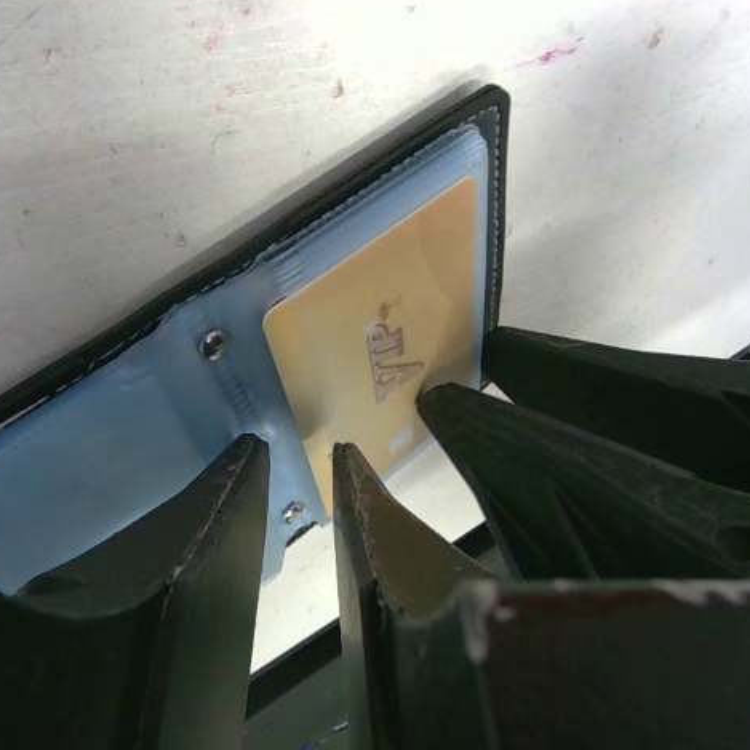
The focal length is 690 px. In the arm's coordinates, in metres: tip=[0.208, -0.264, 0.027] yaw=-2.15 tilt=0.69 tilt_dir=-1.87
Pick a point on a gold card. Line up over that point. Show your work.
Gold card: at (368, 333)
Going straight down, the gripper lands at: (270, 427)
Error right in the image ≈ 0.027 m
Error up in the image ≈ 0.014 m
Image right, in the arm's axes = (cos(yaw), sin(yaw)) = (cos(-2.15), sin(-2.15)) = (-0.547, -0.837)
Image up, in the arm's axes = (-sin(yaw), cos(yaw)) = (0.837, -0.547)
Move = error right * image right + error up * image up = 0.027 * (-0.547, -0.837) + 0.014 * (0.837, -0.547) = (-0.003, -0.030) m
Target = tip + move = (0.208, -0.264) + (-0.003, -0.030) = (0.205, -0.294) m
Length of the move = sqrt((-0.003)^2 + (-0.030)^2) = 0.030 m
Lined up to begin with (within 0.02 m)? 0.030 >= 0.02, so no
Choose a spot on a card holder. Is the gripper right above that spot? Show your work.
Card holder: at (77, 461)
Going straight down, the gripper lands at: (270, 427)
Error right in the image ≈ -0.042 m
Error up in the image ≈ 0.015 m (measured in the arm's xy plane; from this camera angle, the point appears below the landing spot)
Image right, in the arm's axes = (cos(yaw), sin(yaw)) = (cos(-2.15), sin(-2.15)) = (-0.547, -0.837)
Image up, in the arm's axes = (-sin(yaw), cos(yaw)) = (0.837, -0.547)
Move = error right * image right + error up * image up = -0.042 * (-0.547, -0.837) + 0.015 * (0.837, -0.547) = (0.036, 0.027) m
Target = tip + move = (0.208, -0.264) + (0.036, 0.027) = (0.244, -0.237) m
Length of the move = sqrt(0.036^2 + 0.027^2) = 0.045 m
Lined up (within 0.02 m)? 0.045 >= 0.02, so no
